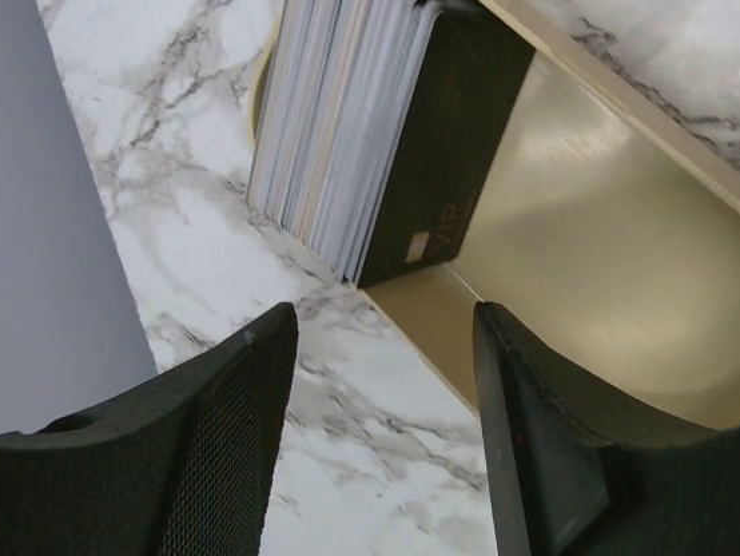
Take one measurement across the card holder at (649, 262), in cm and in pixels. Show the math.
True size ≈ 10.3 cm
Edges: (429, 363), (643, 96)
Apparent size = sqrt((643 - 429)^2 + (363 - 96)^2) = 342 px
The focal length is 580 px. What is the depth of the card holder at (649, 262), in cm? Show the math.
Distance = focal length * true size / apparent size = 580 * 10.3 / 342 = 17.5 cm
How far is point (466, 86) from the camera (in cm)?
16.6
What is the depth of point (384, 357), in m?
0.257
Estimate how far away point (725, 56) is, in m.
0.162
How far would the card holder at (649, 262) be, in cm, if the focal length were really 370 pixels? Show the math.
Distance = focal length * true size / apparent size = 370 * 10.3 / 342 = 11.1 cm
